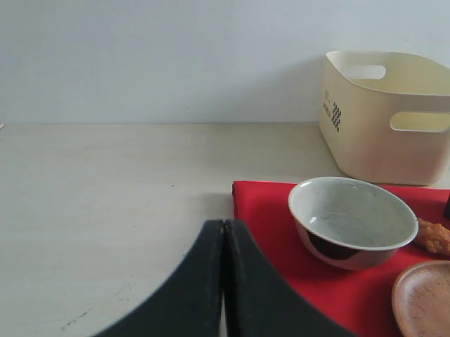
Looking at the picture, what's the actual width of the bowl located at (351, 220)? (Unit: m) About 0.11 m.
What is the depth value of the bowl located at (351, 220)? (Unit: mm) The depth is 392 mm.
